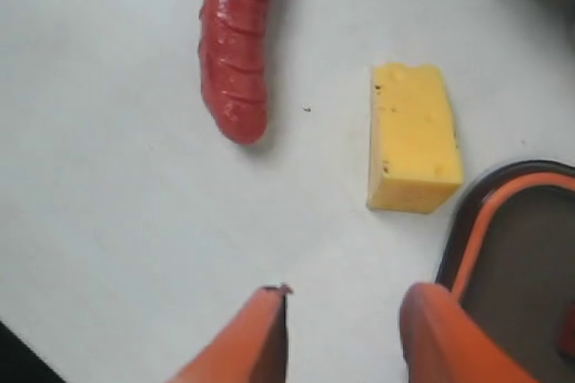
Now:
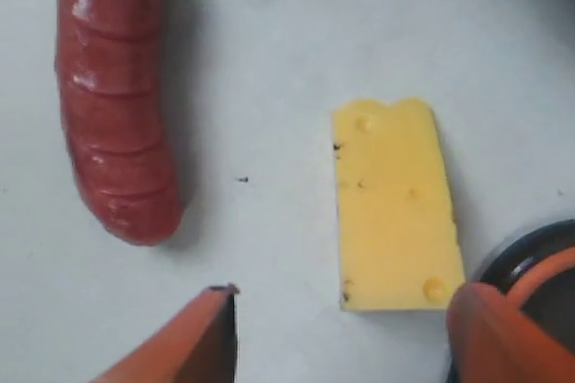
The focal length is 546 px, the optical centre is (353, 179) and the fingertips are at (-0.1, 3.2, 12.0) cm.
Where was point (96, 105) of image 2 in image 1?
[229, 35]
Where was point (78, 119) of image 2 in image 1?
[216, 42]
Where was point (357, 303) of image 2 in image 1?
[393, 173]
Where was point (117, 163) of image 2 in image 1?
[236, 75]
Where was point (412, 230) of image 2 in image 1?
[428, 138]
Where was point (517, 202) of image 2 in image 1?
[494, 144]
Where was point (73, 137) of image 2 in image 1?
[211, 54]
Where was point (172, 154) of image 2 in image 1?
[265, 83]
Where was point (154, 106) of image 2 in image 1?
[261, 45]
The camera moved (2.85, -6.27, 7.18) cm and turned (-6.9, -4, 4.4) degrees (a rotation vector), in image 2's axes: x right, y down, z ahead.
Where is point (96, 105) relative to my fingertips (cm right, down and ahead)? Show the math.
Same point in image 1: (229, 35)
Lens distortion: small
Corrected for the turn = (229, 35) rotated by (6.9, 4, -4.4) degrees = (251, -26)
Disparity in x = 251 - 96 = 155 px
Pixels from centre = 251 - 353 = -102 px
Depth = (focal length * move right - pixels from centre * move ahead) / disparity = (546 * 2.85 - (-102) * 7.18) / 155 = (1556.1 - (-732.36)) / 155 = 2288.46 / 155 = 14.8 cm
Right of the camera = (x - centre x) * depth / focal length = (96 - 353) * 14.8 / 546 = -7.0 cm
Down from the camera = (y - centre y) * depth / focal length = (105 - 179) * 14.8 / 546 = -2.0 cm
Offset = (right, down, depth) - fingertips = (-7.0, -2.0, 14.8) - (-0.1, 3.2, 12.0) = (-6.9, -5.2, 2.8) cm
Between the fingers? no
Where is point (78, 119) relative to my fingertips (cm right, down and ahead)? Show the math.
Same point in image 1: (216, 42)
Lens distortion: small
Corrected for the turn = (216, 42) rotated by (6.9, 4, -4.4) degrees = (239, -18)
Disparity in x = 239 - 78 = 161 px
Pixels from centre = 239 - 353 = -114 px
Depth = (focal length * move right - pixels from centre * move ahead) / disparity = (546 * 2.85 - (-114) * 7.18) / 161 = (1556.1 - (-818.52)) / 161 = 2374.62 / 161 = 14.7 cm
Right of the camera = (x - centre x) * depth / focal length = (78 - 353) * 14.7 / 546 = -7.4 cm
Down from the camera = (y - centre y) * depth / focal length = (119 - 179) * 14.7 / 546 = -1.6 cm
Offset = (right, down, depth) - fingertips = (-7.4, -1.6, 14.7) - (-0.1, 3.2, 12.0) = (-7.3, -4.8, 2.7) cm
Between the fingers? no
